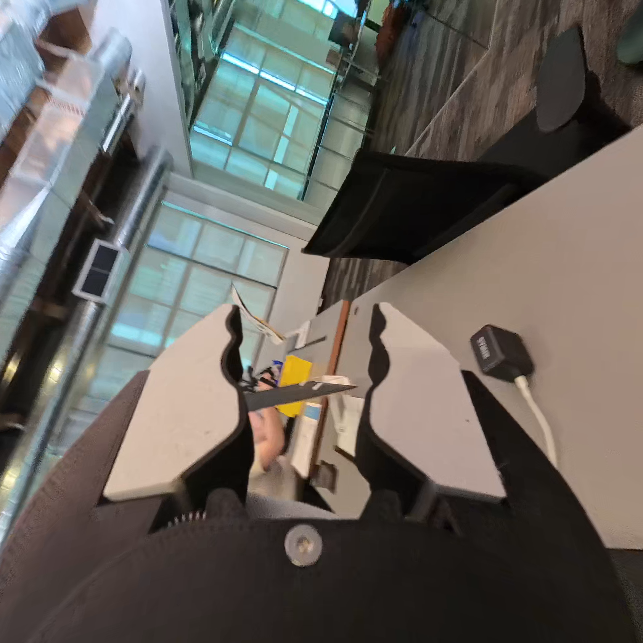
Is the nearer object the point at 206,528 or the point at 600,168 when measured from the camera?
the point at 206,528

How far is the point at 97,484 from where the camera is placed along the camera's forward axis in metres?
0.058

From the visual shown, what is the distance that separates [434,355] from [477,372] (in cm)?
53.0

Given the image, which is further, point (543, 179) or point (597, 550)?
point (543, 179)

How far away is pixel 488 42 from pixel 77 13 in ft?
11.355

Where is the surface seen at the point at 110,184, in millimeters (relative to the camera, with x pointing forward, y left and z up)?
(3804, 2680, 1715)

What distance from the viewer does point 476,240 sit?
68.2 cm

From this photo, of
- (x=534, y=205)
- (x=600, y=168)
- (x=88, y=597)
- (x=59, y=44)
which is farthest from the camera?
(x=59, y=44)

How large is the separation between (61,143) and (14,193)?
1.709ft

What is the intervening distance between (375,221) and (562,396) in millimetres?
526

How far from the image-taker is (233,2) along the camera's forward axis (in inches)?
192.70

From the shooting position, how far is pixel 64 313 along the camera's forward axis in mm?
3475

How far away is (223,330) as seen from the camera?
0.105 meters

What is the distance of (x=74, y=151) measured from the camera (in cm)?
239.6

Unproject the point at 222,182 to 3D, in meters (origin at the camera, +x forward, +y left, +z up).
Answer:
(4.616, 1.506, 2.073)

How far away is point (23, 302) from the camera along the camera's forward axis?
2263 millimetres

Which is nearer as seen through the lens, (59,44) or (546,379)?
(546,379)

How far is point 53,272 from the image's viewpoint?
3.142 meters

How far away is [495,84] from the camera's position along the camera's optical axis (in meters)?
2.134

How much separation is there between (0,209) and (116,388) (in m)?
2.556

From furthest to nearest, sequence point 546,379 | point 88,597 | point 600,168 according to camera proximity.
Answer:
point 600,168 > point 546,379 > point 88,597

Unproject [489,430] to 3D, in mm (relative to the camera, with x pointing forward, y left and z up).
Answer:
(73, -39, -26)

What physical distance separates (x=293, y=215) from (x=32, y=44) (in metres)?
3.325
